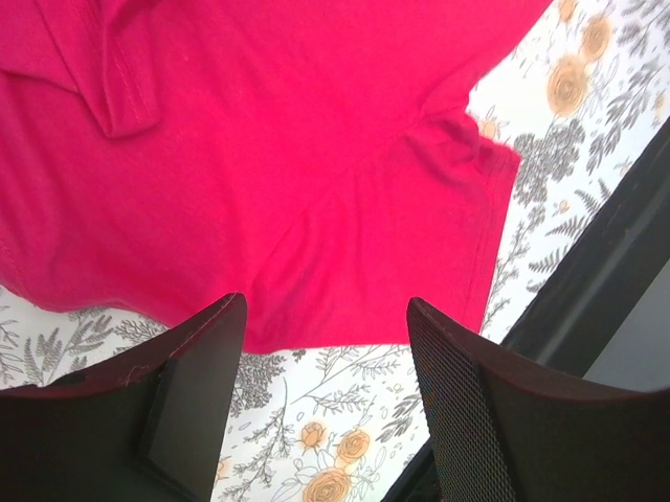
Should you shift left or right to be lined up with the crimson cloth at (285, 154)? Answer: Left
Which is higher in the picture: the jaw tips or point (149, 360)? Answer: The jaw tips
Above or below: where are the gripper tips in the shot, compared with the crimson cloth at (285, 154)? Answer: Below
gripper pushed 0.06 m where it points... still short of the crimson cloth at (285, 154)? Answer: Yes
